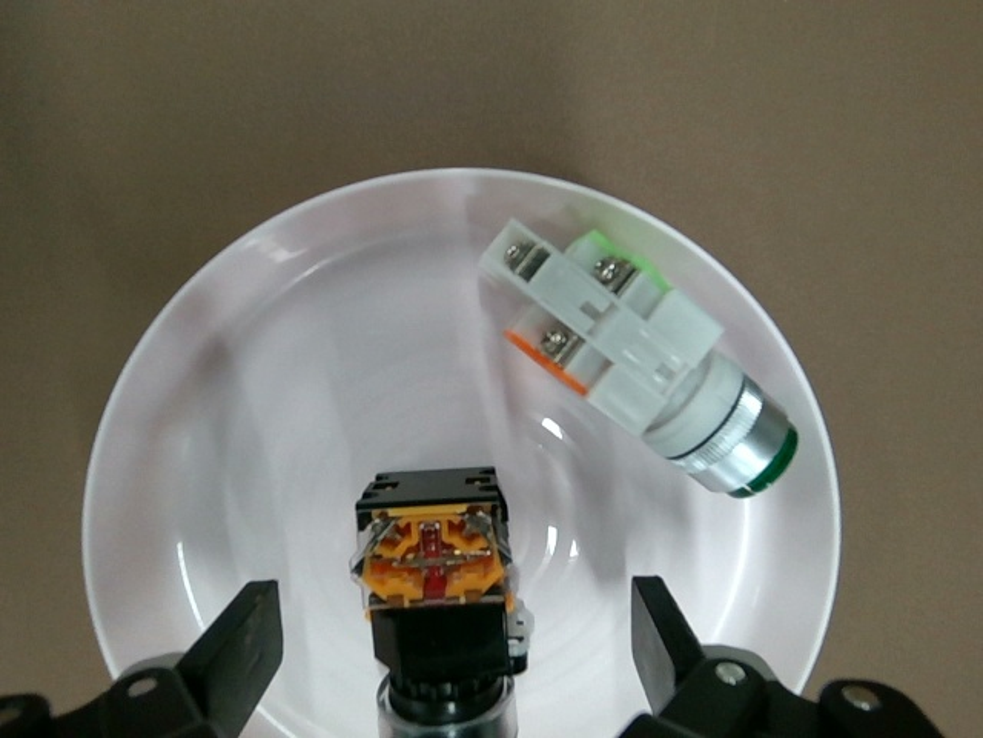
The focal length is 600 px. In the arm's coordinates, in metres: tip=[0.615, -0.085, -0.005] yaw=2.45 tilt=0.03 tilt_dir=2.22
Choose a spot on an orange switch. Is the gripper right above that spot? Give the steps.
Orange switch: at (435, 578)
Where the gripper would land: (456, 588)
Gap right in the image ~ -0.003 m
Gap up in the image ~ 0.018 m
Image right, in the arm's axes = (cos(yaw), sin(yaw)) = (cos(2.45), sin(2.45)) = (-0.770, 0.638)
Image up, in the arm's axes = (-sin(yaw), cos(yaw)) = (-0.638, -0.770)
Move = gap right * image right + gap up * image up = -0.003 * (-0.770, 0.638) + 0.018 * (-0.638, -0.770) = (-0.009, -0.016) m
New position = tip + move = (0.615, -0.085) + (-0.009, -0.016) = (0.606, -0.101) m
Length of the move = sqrt((-0.009)**2 + (-0.016)**2) = 0.018 m
Lined up (within 0.02 m)? 0.018 < 0.02, so yes
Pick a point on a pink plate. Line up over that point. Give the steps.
Pink plate: at (277, 417)
Where the gripper would land: (456, 588)
Gap right in the image ~ -0.046 m
Gap up in the image ~ 0.049 m
Image right, in the arm's axes = (cos(yaw), sin(yaw)) = (cos(2.45), sin(2.45)) = (-0.770, 0.638)
Image up, in the arm's axes = (-sin(yaw), cos(yaw)) = (-0.638, -0.770)
Move = gap right * image right + gap up * image up = -0.046 * (-0.770, 0.638) + 0.049 * (-0.638, -0.770) = (0.004, -0.067) m
New position = tip + move = (0.615, -0.085) + (0.004, -0.067) = (0.619, -0.152) m
Length of the move = sqrt(0.004**2 + (-0.067)**2) = 0.067 m
Lined up before moving (within 0.02 m)? 0.067 >= 0.02, so no
